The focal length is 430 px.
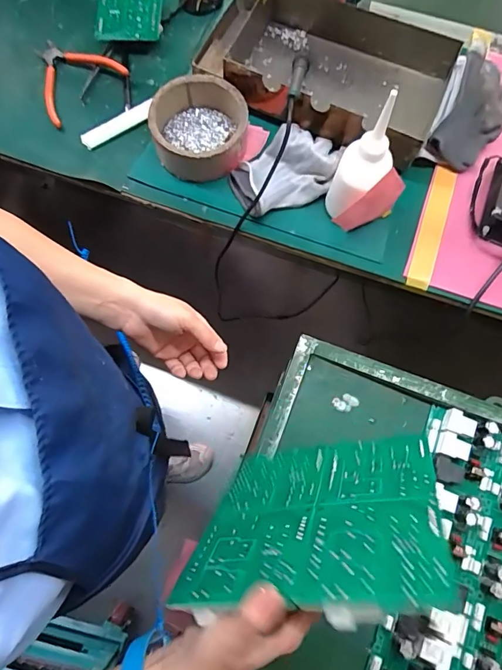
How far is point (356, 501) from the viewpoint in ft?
1.092

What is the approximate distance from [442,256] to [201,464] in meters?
0.831

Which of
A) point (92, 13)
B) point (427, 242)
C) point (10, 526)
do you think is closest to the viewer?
point (10, 526)

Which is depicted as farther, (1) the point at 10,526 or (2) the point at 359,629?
(2) the point at 359,629

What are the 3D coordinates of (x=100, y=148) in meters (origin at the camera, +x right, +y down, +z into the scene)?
(-0.204, -0.252, 0.587)

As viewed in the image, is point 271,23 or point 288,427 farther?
point 271,23

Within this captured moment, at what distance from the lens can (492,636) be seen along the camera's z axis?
474 mm

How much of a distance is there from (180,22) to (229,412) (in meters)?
0.906

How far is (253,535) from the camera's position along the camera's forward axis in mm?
330

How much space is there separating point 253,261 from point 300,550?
1.080m

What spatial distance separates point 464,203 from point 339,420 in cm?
32.8

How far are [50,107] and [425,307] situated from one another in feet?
3.342

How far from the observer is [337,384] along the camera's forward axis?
558 mm

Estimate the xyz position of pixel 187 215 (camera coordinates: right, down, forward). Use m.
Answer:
(-0.083, -0.158, 0.569)

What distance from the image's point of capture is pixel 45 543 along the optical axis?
235 mm

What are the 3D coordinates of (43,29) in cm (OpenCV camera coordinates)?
(-31.0, -45.6, 64.7)

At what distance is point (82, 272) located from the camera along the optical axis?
424 millimetres

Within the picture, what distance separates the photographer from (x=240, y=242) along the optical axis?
1315 mm

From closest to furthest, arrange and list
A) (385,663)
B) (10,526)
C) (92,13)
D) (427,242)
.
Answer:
(10,526)
(385,663)
(427,242)
(92,13)

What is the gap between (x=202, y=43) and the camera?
25.31 inches

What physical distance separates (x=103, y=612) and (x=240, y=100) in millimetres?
1133

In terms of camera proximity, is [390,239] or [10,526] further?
[390,239]

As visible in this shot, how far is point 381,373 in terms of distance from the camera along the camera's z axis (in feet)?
1.807
